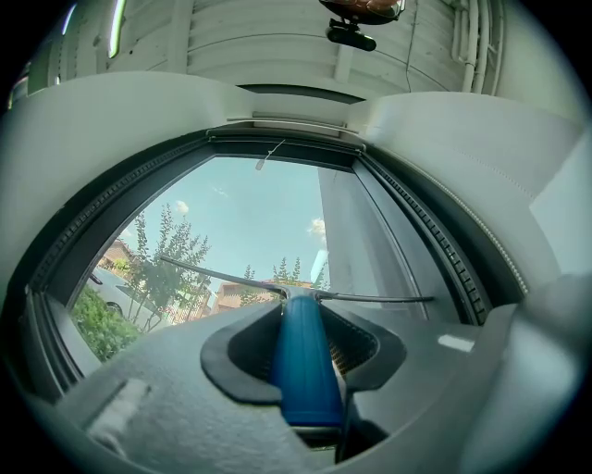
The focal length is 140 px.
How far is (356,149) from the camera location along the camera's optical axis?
49.5 cm

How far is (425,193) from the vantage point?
0.23 m

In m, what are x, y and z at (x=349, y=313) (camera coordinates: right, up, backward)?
(0.029, -0.046, -0.072)

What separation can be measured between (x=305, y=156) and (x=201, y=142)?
0.44 metres

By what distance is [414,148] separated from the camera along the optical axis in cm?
28.6

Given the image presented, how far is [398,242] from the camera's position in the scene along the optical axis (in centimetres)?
25.2

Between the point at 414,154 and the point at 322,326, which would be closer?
the point at 322,326

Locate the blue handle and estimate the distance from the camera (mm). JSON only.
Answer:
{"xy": [301, 361], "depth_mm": 51}

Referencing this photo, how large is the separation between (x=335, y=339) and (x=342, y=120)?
1343 millimetres

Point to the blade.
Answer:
(231, 278)

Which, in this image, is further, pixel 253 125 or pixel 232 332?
pixel 253 125

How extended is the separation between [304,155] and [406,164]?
0.38 m

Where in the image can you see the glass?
(250, 213)

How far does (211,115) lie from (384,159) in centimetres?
76.3

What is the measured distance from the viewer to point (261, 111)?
2.959 feet

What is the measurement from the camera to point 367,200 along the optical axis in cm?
42.0

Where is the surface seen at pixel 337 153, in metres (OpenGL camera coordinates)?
(0.152, 0.323, -0.506)

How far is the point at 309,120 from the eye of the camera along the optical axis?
948 mm

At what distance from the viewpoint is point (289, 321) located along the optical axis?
0.259 ft

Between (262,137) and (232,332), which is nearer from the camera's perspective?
(232,332)
